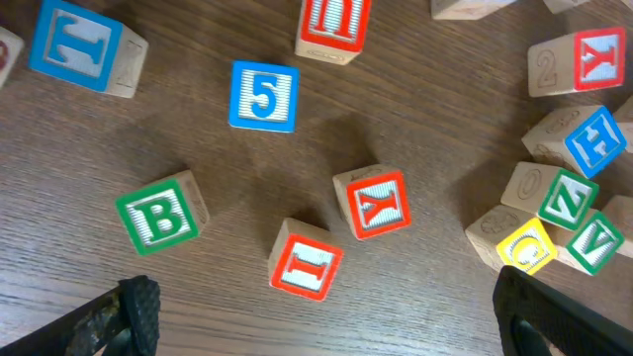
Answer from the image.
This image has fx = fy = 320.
<question>What's the minimum gripper opening that fits around the green-edged block at x=154, y=212 in mm?</question>
<answer>30 mm</answer>
<question>How wide does the hand have to open to take the blue-printed cube at x=264, y=84 in mm?</question>
<answer>31 mm</answer>
<question>How far from the camera would you say the red-lettered cube at x=304, y=261 is in mm?</question>
<answer>163 mm</answer>
